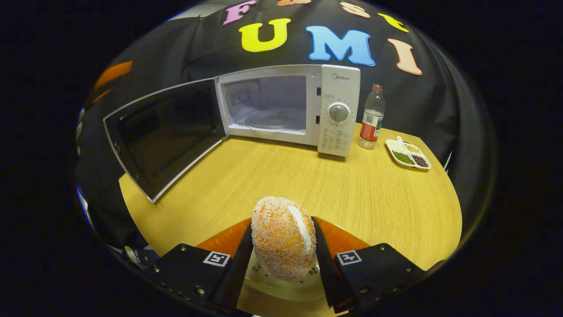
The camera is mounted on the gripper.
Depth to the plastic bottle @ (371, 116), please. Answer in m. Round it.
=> 0.32 m
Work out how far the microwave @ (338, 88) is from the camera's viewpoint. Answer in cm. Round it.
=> 23 cm
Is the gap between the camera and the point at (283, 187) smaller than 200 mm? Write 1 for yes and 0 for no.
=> 0
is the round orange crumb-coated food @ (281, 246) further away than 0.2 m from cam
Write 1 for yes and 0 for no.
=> 0
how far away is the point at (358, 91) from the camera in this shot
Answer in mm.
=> 217 mm
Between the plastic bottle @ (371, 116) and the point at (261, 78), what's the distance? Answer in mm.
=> 318 mm
